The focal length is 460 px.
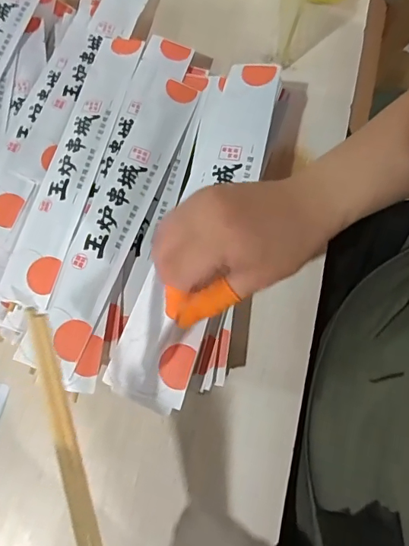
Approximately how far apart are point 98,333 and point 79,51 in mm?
287

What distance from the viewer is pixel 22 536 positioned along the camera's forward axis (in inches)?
14.79

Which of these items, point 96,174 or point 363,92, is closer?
point 96,174

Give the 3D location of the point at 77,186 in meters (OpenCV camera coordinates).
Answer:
(-0.110, -0.076, 0.384)

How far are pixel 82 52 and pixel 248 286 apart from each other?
31.3 centimetres

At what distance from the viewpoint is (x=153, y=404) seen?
13.03 inches

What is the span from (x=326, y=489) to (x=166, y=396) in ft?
0.474

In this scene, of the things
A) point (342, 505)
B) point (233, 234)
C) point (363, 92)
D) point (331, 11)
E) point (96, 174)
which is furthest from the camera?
point (363, 92)

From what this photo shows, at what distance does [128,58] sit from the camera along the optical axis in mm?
432

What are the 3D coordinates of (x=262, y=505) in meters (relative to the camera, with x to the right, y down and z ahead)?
(0.044, 0.176, 0.381)

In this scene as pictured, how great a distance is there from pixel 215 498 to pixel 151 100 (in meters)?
0.346

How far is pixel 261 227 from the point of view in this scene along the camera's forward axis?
288mm

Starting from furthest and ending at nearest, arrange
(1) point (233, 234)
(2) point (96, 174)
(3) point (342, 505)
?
(2) point (96, 174)
(3) point (342, 505)
(1) point (233, 234)

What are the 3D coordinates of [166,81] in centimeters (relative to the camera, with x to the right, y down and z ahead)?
(-3.8, -18.7, 42.3)

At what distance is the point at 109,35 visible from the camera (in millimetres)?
445

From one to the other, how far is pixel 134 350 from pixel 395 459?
18.0 centimetres

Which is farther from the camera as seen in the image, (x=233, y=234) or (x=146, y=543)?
(x=146, y=543)

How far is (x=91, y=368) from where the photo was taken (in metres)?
0.356

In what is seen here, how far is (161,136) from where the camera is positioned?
0.406 meters

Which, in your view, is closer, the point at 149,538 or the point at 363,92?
the point at 149,538

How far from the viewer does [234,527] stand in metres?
0.378

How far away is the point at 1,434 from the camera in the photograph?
1.291ft

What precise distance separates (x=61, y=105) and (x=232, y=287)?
257 mm
